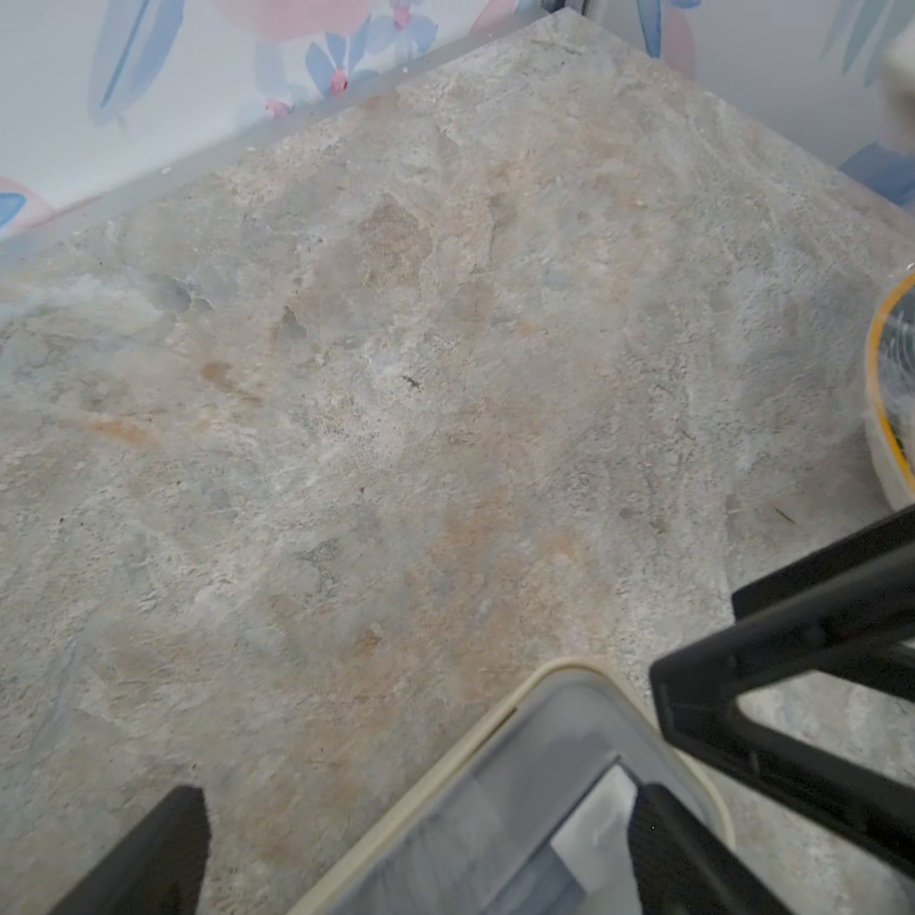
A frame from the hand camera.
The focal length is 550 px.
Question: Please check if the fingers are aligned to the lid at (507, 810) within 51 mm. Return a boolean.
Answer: True

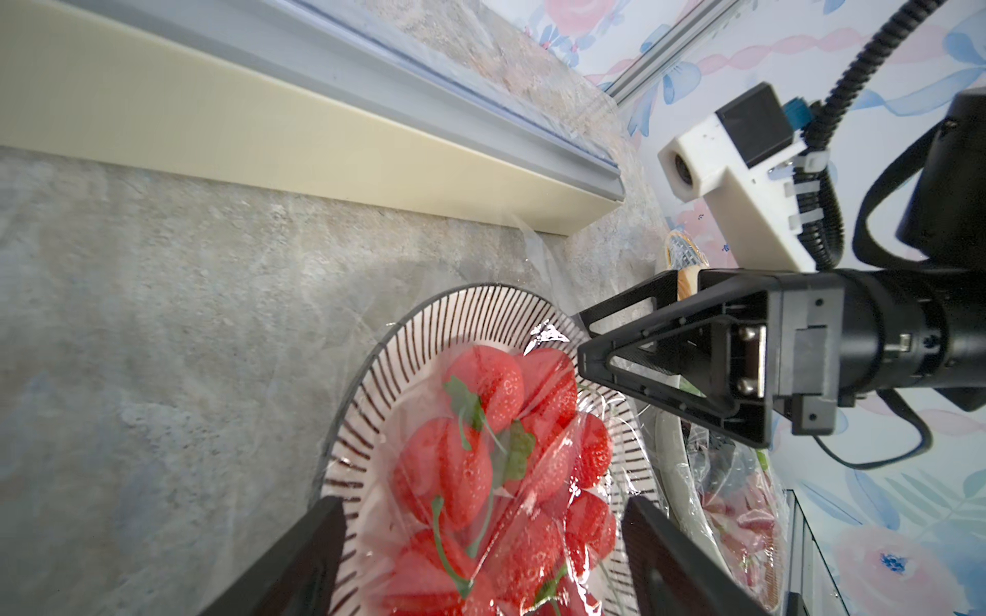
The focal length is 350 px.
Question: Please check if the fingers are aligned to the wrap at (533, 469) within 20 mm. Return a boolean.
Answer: False

